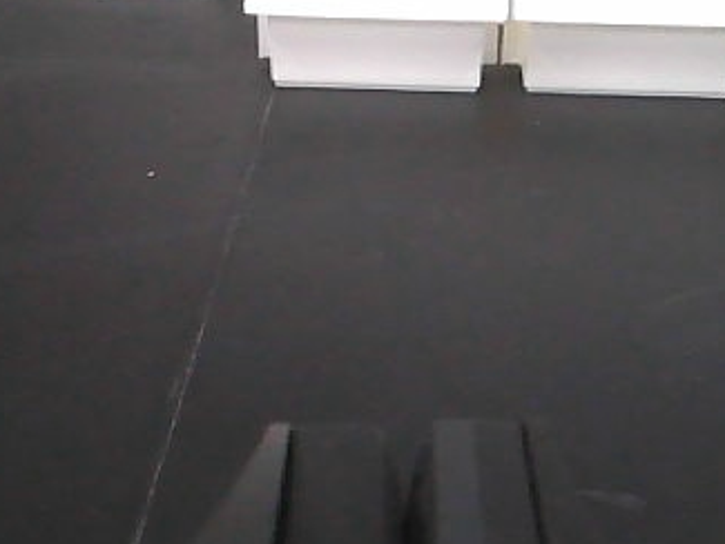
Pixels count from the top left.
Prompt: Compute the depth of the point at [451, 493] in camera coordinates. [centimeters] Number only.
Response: 9.9

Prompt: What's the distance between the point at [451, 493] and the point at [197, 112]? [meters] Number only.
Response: 0.560

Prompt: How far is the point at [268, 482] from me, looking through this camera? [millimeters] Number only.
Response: 104

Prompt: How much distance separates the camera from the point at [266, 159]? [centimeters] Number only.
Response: 58.4

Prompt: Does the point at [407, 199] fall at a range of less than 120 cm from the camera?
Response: yes

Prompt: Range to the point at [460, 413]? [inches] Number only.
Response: 15.7

